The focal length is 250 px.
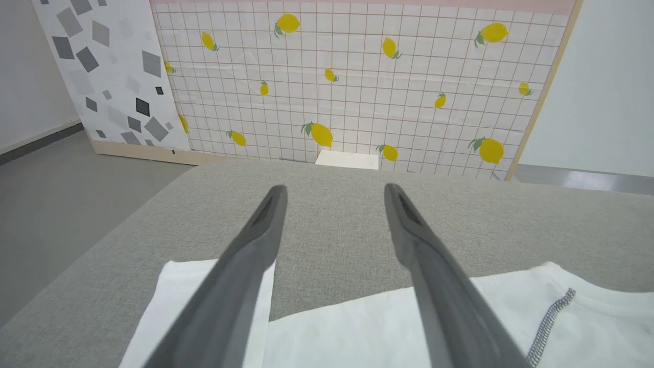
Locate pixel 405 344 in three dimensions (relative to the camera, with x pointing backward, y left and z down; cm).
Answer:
(-17.6, -5.8, 12.3)

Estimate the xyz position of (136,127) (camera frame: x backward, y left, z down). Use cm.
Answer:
(-104.6, 80.4, -19.8)

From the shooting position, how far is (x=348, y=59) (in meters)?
0.771

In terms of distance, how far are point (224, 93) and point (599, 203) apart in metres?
0.996

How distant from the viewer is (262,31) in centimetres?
77.2

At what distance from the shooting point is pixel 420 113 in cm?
81.5

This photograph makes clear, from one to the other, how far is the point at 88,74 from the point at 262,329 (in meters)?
1.281

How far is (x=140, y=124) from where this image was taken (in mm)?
1037

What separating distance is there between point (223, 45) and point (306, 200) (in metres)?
0.733

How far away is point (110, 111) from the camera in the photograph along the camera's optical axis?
40.53 inches

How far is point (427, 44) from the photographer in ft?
2.341

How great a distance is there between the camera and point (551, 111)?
0.898 meters

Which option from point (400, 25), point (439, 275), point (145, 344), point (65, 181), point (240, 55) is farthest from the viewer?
point (65, 181)

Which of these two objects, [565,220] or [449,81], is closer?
[565,220]

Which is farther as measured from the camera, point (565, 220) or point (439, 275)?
point (565, 220)

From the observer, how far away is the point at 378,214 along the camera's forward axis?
0.979 ft

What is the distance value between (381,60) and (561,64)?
0.636 m

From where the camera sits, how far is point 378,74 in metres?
0.779

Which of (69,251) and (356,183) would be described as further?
(69,251)

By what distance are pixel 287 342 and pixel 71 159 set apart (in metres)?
1.568

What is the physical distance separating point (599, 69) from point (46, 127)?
2488 mm

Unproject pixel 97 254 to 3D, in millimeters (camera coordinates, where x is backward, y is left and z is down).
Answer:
(-268, 254, 91)

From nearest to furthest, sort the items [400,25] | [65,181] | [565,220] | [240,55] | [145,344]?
[145,344]
[565,220]
[400,25]
[240,55]
[65,181]
